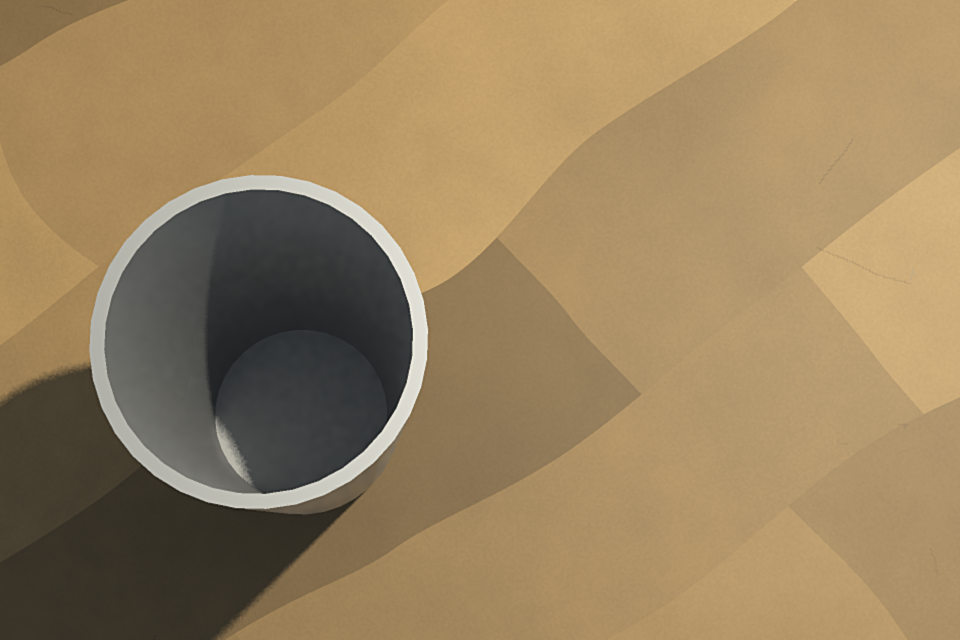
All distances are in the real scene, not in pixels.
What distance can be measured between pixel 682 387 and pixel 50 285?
15.8 cm

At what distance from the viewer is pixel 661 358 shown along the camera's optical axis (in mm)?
625

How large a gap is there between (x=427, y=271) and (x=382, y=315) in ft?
0.219

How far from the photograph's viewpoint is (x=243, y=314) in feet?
1.961

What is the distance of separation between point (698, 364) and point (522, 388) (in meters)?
0.044

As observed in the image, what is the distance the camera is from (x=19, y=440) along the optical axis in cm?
62.3

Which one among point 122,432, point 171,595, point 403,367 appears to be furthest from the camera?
point 171,595

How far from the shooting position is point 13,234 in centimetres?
63.2

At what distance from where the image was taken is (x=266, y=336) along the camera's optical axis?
622 mm

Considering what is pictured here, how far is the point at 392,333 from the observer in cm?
56.2

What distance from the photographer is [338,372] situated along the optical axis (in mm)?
621

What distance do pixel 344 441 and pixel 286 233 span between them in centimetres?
8.6

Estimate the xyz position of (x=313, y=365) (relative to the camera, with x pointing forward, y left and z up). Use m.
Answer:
(0.621, 0.041, -0.011)

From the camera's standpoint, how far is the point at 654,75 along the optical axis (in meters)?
0.638

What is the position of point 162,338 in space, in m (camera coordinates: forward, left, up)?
(0.560, 0.070, -0.004)

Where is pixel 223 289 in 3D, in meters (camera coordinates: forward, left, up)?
(0.575, 0.058, 0.007)

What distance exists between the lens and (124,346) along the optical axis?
530 mm

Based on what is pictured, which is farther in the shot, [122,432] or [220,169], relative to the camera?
[220,169]

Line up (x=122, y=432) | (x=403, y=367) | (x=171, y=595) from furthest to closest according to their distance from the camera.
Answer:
(x=171, y=595) → (x=403, y=367) → (x=122, y=432)

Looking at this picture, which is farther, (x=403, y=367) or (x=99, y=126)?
(x=99, y=126)

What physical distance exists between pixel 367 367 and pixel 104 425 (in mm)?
66
